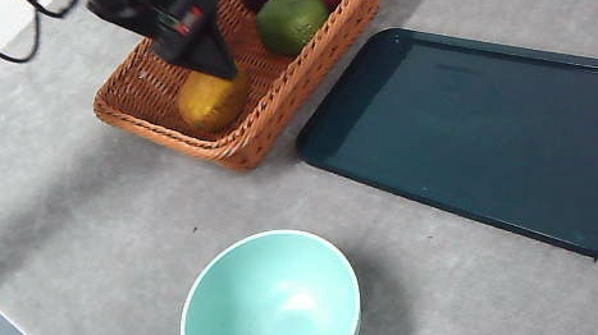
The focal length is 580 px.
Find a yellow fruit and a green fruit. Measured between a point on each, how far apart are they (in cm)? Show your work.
Yellow fruit: pixel (211, 100), depth ~ 50.8 cm
Green fruit: pixel (293, 22), depth ~ 51.3 cm
Difference in the image plane ~ 10.1 cm
Depth difference = 51.3 - 50.8 = 0.5 cm
Straight-line distance = sqrt(difference in the image plane**2 + depth difference**2) = sqrt(10.1**2 + 0.5**2) = 10.1 cm
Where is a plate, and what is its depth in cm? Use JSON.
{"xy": [487, 138], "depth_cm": 44.0}
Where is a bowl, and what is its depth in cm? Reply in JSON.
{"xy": [272, 319], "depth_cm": 41.6}
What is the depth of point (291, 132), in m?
0.520
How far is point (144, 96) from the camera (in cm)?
57.4
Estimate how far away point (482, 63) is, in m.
0.483
